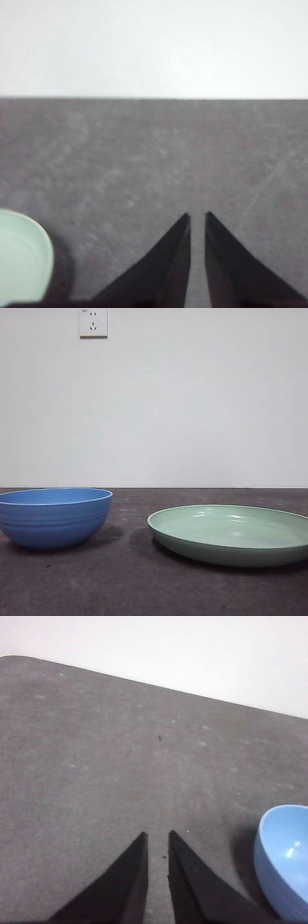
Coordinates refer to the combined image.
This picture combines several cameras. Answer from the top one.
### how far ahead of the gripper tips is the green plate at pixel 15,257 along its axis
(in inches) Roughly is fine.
Approx. 5 inches

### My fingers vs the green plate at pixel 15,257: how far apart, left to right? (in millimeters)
Left 172 millimeters

